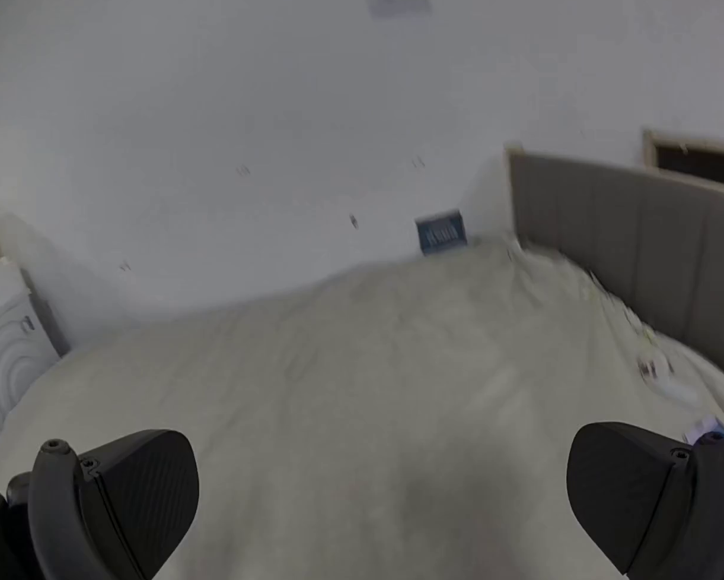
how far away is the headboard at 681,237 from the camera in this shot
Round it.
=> Approximately 40 cm.
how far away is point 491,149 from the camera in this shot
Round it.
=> Approximately 111 cm.
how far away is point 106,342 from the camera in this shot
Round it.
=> Approximately 116 cm.
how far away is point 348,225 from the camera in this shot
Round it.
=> Approximately 120 cm.
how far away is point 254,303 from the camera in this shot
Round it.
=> Approximately 120 cm.
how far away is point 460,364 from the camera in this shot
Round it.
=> Approximately 63 cm.
